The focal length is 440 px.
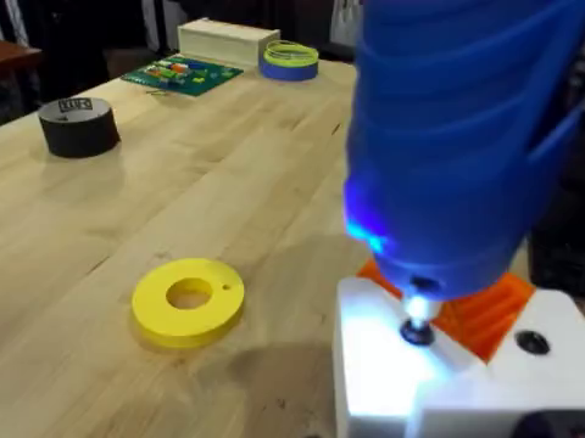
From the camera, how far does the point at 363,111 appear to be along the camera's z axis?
85 mm

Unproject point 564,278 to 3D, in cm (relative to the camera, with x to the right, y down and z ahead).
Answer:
(25.8, 5.6, 40.5)

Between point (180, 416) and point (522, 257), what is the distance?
1.180ft

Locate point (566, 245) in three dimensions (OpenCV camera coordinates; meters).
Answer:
(0.277, 0.026, 0.433)

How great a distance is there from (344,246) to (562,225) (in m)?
0.224

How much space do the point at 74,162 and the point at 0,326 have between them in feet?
0.875

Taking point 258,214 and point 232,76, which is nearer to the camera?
point 258,214

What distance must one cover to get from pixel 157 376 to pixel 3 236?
9.48 inches

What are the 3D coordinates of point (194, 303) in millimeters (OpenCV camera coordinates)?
(-82, 71, 378)

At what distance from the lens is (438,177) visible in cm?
9.7

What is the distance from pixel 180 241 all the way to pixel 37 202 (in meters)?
0.174

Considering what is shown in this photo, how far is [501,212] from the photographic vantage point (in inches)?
3.99

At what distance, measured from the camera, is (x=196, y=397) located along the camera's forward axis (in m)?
0.311

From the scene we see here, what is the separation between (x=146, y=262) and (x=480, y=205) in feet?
1.223

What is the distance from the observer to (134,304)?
35.9 centimetres

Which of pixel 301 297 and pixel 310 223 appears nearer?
pixel 301 297

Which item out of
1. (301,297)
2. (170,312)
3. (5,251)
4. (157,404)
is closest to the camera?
(157,404)

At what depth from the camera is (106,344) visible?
1.132ft

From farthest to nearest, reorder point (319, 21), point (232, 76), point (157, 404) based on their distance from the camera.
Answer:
point (319, 21) > point (232, 76) > point (157, 404)

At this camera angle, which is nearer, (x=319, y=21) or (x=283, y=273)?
(x=283, y=273)

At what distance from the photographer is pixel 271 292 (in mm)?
396

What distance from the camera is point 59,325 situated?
14.15 inches

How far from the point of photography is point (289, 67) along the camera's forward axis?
2.761 ft
